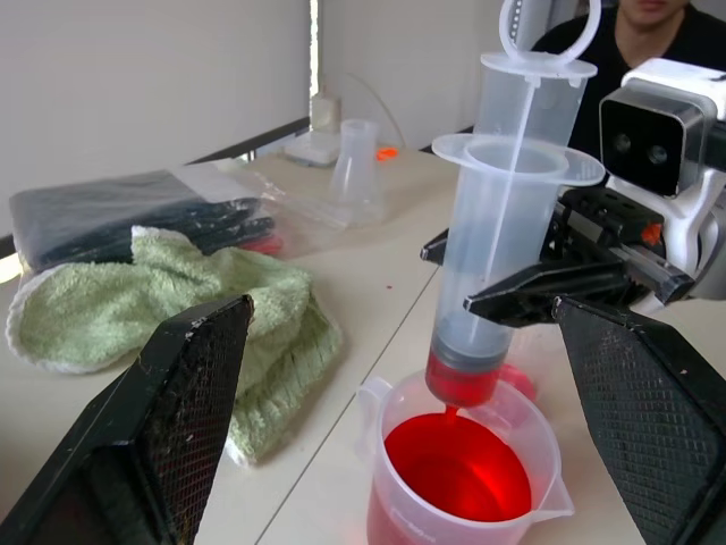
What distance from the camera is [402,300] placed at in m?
0.480

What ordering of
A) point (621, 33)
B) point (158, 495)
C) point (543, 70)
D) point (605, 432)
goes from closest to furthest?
point (158, 495) < point (605, 432) < point (543, 70) < point (621, 33)

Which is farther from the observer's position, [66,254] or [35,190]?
[35,190]

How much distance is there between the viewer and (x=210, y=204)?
465 millimetres

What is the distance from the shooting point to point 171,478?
0.211 feet

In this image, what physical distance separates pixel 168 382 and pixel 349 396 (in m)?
0.320

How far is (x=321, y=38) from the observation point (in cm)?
109.7

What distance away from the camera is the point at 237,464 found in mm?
315

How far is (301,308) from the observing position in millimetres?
386

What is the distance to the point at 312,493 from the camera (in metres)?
0.304

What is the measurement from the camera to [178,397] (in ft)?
0.218

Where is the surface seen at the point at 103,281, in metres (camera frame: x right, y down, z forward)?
(-0.217, 0.003, 0.375)

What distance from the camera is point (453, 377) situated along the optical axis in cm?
21.1

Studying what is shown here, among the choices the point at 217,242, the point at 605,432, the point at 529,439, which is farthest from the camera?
the point at 217,242

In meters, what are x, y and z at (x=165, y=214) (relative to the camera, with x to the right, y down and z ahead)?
(-0.191, -0.062, 0.434)

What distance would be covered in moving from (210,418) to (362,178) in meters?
0.533

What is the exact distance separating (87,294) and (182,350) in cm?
36.4

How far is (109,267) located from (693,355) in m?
0.408

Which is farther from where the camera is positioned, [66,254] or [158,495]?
[66,254]

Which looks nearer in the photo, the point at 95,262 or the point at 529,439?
the point at 529,439

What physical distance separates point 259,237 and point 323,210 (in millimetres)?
89

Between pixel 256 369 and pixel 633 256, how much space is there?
10.13 inches

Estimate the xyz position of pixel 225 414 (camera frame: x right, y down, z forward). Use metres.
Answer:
(-0.026, 0.026, 0.084)
